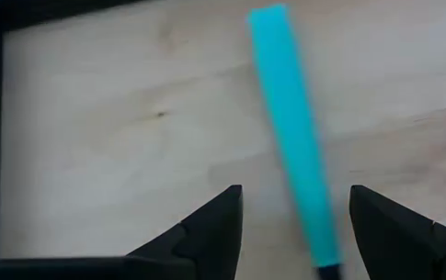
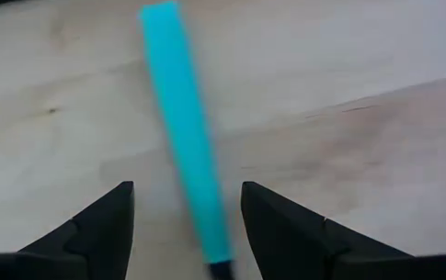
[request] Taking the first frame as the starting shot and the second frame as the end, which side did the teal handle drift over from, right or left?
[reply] Right
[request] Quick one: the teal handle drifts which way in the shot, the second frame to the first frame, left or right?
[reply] Right
